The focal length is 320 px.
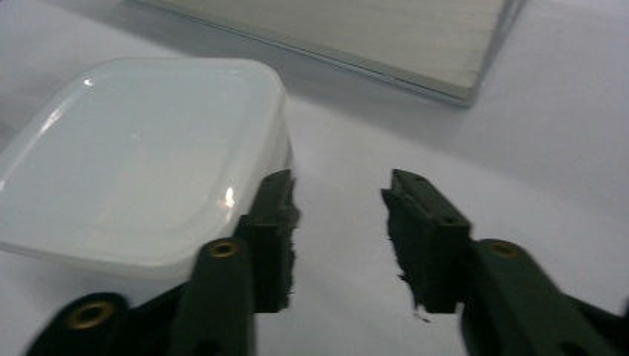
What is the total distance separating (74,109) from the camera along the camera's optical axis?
0.162 metres

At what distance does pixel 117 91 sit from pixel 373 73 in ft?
0.548

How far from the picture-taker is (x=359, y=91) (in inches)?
9.40

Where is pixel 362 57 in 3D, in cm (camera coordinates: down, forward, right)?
(-8.9, 23.6, 3.6)

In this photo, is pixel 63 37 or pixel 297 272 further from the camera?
pixel 63 37

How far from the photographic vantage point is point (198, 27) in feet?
1.033

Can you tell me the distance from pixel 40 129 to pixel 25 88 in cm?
19.5

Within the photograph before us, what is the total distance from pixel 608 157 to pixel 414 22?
0.158m

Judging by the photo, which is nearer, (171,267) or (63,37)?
(171,267)

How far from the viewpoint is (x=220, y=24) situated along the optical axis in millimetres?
301

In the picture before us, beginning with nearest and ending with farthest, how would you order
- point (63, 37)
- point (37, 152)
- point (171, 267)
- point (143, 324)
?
point (143, 324) < point (171, 267) < point (37, 152) < point (63, 37)

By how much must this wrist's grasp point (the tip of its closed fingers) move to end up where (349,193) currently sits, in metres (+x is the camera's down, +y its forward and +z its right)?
(0.003, 0.079, 0.012)

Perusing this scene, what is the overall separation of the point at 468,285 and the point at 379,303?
0.092 m

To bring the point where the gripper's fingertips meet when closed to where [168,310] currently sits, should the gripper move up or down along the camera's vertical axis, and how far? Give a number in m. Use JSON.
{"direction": "down", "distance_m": 0.020}

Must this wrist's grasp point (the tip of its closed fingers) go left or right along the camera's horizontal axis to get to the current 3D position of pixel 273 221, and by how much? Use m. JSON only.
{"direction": "left", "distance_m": 0.018}

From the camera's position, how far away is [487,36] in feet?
0.766

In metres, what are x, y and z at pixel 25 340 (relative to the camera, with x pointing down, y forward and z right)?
(0.084, 0.165, -0.148)

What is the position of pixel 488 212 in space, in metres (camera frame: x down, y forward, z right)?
(0.019, 0.174, 0.095)

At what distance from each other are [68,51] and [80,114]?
0.741 feet

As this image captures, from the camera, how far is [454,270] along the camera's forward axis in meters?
0.074

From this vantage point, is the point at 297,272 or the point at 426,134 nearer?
the point at 297,272

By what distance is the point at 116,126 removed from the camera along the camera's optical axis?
6.01 inches

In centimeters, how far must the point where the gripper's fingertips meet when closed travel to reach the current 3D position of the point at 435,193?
3.5

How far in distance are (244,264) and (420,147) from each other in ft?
0.543

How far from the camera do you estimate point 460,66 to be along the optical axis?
8.61 inches

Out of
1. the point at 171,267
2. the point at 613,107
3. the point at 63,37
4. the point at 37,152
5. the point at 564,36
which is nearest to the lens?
the point at 171,267

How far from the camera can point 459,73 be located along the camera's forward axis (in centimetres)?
21.4
